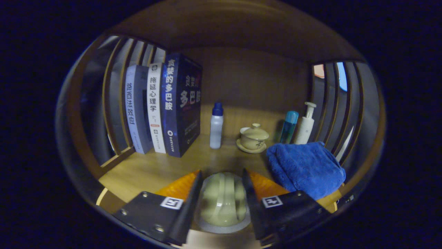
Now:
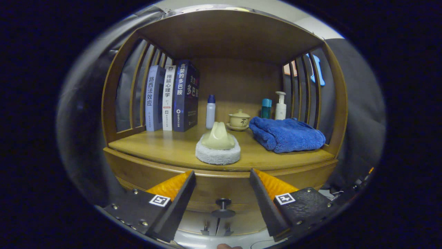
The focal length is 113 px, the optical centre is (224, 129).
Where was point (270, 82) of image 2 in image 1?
[296, 84]
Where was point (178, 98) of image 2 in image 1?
[167, 114]
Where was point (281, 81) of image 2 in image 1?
[310, 83]
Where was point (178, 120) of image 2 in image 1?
[171, 144]
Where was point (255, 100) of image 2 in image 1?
[276, 107]
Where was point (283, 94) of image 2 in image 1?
[313, 106]
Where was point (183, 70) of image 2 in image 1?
[171, 69]
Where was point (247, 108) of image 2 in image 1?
[264, 118]
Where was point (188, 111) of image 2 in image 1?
[185, 129]
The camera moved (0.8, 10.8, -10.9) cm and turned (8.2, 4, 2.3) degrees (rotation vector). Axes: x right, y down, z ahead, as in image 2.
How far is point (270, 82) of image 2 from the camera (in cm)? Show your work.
Match in image 1: (296, 84)
Lens distortion: too large to triangulate
Depth by eye ≈ 45.8 cm
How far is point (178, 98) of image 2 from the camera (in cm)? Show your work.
Match in image 1: (167, 114)
Lens distortion: too large to triangulate
Depth by eye ≈ 31.6 cm
